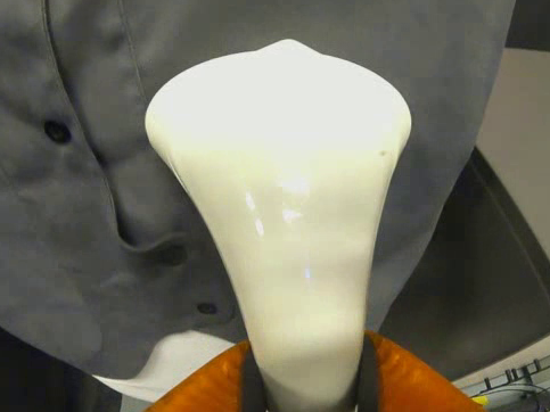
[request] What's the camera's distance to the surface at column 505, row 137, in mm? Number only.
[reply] 236
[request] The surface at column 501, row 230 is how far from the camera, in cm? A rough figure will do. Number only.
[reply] 20
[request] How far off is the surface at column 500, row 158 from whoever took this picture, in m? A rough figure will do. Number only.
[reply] 0.22
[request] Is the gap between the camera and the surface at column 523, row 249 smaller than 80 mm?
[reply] No.
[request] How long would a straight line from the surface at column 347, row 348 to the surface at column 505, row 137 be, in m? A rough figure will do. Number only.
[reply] 0.23
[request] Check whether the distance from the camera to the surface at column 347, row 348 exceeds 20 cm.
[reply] No.
